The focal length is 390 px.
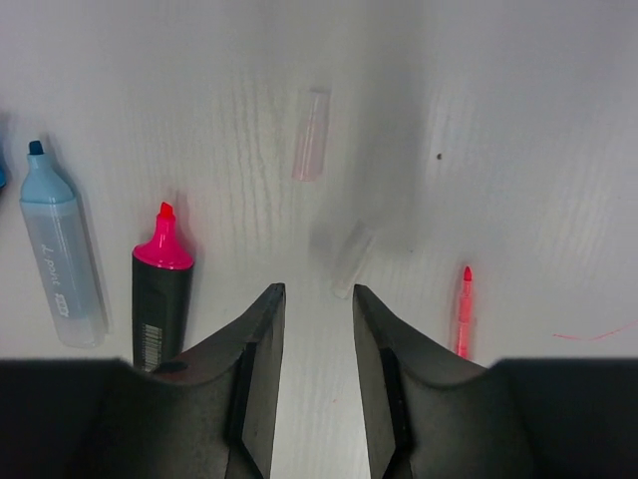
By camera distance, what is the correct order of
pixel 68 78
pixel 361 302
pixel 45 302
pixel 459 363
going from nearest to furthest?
1. pixel 459 363
2. pixel 361 302
3. pixel 68 78
4. pixel 45 302

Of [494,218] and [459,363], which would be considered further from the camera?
[494,218]

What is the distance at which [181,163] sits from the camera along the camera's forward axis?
0.165 meters

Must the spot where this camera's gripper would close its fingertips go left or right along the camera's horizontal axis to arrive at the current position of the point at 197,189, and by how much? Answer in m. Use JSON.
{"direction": "left", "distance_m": 0.052}

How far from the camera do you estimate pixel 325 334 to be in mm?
190

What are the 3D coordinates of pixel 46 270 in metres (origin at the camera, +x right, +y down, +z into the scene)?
(-0.129, 0.013, 0.181)

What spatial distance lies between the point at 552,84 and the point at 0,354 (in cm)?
30.8

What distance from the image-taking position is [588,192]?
149 mm

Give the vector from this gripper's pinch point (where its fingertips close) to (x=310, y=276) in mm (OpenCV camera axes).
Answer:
(-4, -4, 30)

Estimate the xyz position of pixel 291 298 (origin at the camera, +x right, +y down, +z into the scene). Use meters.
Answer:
(-0.015, 0.026, 0.185)

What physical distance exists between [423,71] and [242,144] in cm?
7.4

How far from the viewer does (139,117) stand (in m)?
0.159

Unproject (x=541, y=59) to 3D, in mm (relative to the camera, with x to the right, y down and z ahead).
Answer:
(76, -64, 134)

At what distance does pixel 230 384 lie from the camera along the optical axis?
0.065 meters

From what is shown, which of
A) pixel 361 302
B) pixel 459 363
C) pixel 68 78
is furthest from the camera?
pixel 68 78

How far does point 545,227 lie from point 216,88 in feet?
0.466

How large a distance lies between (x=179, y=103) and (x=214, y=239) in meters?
0.059

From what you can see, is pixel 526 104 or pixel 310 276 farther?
pixel 310 276

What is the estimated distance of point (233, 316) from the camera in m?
0.193

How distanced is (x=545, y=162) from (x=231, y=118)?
12.3cm

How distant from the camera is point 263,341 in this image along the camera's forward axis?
0.097m

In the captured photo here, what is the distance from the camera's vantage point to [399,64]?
0.460 ft

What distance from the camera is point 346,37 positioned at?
139 millimetres

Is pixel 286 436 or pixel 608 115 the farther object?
pixel 286 436

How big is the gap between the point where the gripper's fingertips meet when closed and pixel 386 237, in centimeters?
4.0

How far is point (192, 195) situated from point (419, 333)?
117 millimetres

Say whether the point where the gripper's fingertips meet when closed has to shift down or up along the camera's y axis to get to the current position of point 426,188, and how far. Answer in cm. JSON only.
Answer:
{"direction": "up", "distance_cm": 4.2}
